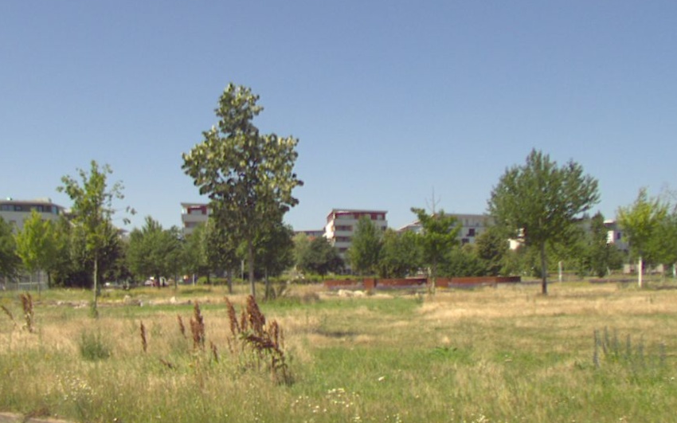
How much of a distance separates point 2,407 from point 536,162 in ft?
120

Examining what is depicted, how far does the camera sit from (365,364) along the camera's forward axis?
13.0 meters

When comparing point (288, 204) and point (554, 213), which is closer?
point (288, 204)

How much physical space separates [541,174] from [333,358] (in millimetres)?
30122

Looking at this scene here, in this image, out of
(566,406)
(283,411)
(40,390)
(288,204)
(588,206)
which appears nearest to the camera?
(283,411)

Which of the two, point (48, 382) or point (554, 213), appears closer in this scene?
point (48, 382)

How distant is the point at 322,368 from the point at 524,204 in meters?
31.5

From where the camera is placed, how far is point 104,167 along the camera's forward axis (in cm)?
2891

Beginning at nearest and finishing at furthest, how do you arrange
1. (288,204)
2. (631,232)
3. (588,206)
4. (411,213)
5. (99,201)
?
(288,204)
(99,201)
(411,213)
(588,206)
(631,232)

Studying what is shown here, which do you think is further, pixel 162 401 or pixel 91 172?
pixel 91 172

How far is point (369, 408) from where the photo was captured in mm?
8598

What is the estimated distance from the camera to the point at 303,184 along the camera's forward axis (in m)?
18.3

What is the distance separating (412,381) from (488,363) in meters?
2.29

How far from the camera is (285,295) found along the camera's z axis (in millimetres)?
44538

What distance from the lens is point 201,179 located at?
1871cm

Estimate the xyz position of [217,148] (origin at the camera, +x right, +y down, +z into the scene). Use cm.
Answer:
(-278, -141, 1812)

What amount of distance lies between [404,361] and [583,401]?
4.46 m

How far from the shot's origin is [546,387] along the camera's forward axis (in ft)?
30.1

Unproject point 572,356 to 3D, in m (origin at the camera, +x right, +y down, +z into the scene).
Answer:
(3.75, 2.34, 13.84)

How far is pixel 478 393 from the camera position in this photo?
9674 mm

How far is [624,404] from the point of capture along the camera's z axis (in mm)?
9136

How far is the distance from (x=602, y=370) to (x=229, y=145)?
962 centimetres

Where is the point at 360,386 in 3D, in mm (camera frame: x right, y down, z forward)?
(272, 2214, 10426)
